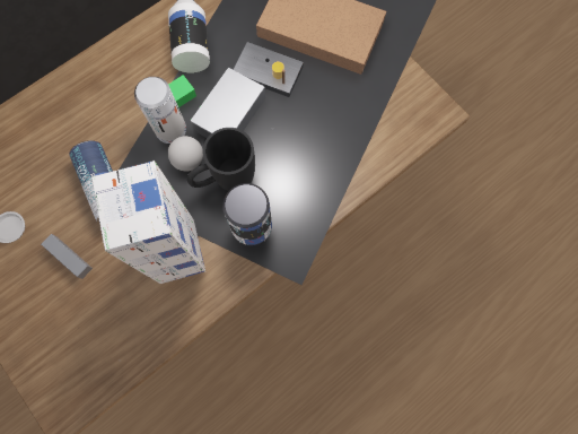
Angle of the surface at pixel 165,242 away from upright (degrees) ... 0 degrees
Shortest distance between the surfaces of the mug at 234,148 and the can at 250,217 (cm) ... 2.4 cm
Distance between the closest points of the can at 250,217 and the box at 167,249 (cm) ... 5.6 cm
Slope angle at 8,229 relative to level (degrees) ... 0 degrees
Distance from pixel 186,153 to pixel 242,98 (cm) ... 13.4 cm
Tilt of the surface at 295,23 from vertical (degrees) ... 90 degrees
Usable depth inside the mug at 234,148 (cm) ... 9.7 cm
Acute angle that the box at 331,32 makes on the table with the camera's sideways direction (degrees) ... 23 degrees
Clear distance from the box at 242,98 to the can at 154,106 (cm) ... 1.3 cm
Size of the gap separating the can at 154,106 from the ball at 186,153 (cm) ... 0.9 cm
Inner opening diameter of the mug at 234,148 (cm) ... 6.8 cm
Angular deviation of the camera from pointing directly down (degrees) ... 16 degrees
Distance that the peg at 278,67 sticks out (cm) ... 2.1 cm
